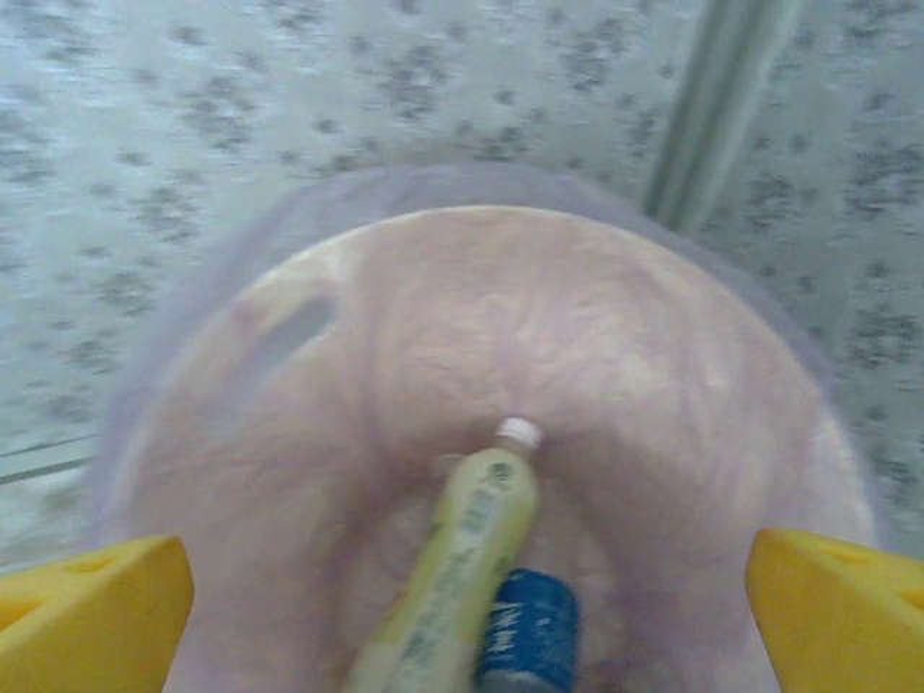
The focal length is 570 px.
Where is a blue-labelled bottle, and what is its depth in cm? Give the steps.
Pixel: (527, 628)
Opposite edges: (487, 629), (578, 640)
Apparent span = √((578 - 487)² + (640 - 629)²) = 92 px
Real span ≈ 5.8 cm
Depth = focal length · real span / apparent span = 570 · 5.8 / 92 = 35.9 cm
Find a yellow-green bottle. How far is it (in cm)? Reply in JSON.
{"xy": [462, 565], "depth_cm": 34.8}
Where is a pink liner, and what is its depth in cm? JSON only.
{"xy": [607, 332], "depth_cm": 30.9}
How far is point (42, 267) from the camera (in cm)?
38.3
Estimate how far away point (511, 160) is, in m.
0.408
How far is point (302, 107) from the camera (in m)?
0.336
